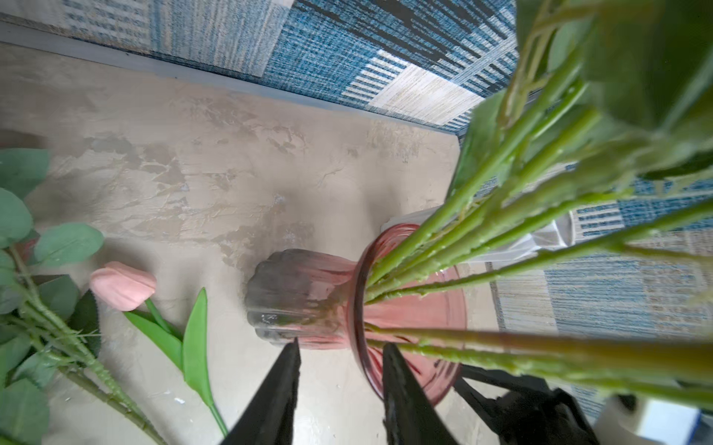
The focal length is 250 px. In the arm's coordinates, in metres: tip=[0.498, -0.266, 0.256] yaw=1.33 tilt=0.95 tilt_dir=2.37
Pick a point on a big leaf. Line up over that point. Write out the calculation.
Big leaf: pixel (70, 241)
Where the gripper would land: (224, 320)
Gap right in the image: about -0.123 m
Gap up in the image: about 0.059 m
Image right, in the arm's axes = (cos(yaw), sin(yaw)) = (cos(1.33), sin(1.33)) = (0.238, 0.971)
Image up, in the arm's axes = (-sin(yaw), cos(yaw)) = (-0.971, 0.238)
Move = gap right * image right + gap up * image up = -0.123 * (0.238, 0.971) + 0.059 * (-0.971, 0.238) = (-0.087, -0.105) m
New position = tip + move = (0.498, -0.266) + (-0.087, -0.105) = (0.411, -0.371) m
Length of the move = sqrt((-0.087)^2 + (-0.105)^2) = 0.136 m
Lined up already (within 0.02 m)? 0.136 >= 0.02, so no
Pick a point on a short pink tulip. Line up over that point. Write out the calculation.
Short pink tulip: pixel (122, 284)
Where the gripper would land: (224, 320)
Gap right in the image: about -0.089 m
Gap up in the image: about 0.032 m
Image right, in the arm's axes = (cos(yaw), sin(yaw)) = (cos(1.33), sin(1.33)) = (0.238, 0.971)
Image up, in the arm's axes = (-sin(yaw), cos(yaw)) = (-0.971, 0.238)
Move = gap right * image right + gap up * image up = -0.089 * (0.238, 0.971) + 0.032 * (-0.971, 0.238) = (-0.052, -0.079) m
New position = tip + move = (0.498, -0.266) + (-0.052, -0.079) = (0.446, -0.345) m
Length of the move = sqrt((-0.052)^2 + (-0.079)^2) = 0.095 m
Lined up already (within 0.02 m)? 0.095 >= 0.02, so no
